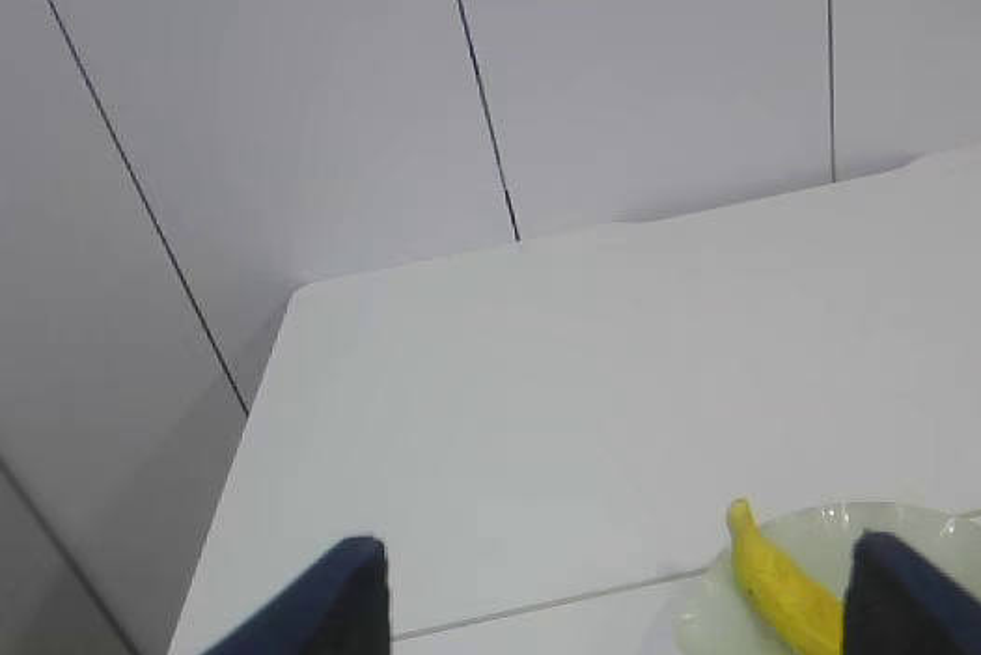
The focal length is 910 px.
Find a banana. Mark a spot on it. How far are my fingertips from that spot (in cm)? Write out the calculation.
Where the fingertips would meet: at (615, 599), depth ≈ 12.0 cm
Banana: at (793, 603), depth ≈ 54.8 cm
Forward = object depth − fingertip depth = 54.8 − 12.0 = 42.8 cm
Right of the fingertips ≈ 11.4 cm
Down from the fingertips ≈ 11.5 cm
Straight-line distance = √(forward² + right² + down²) = √(42.8² + 11.4² + 11.5²) = 45.8 cm
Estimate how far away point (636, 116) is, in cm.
107.5
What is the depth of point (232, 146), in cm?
104.9
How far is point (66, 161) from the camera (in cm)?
103.7
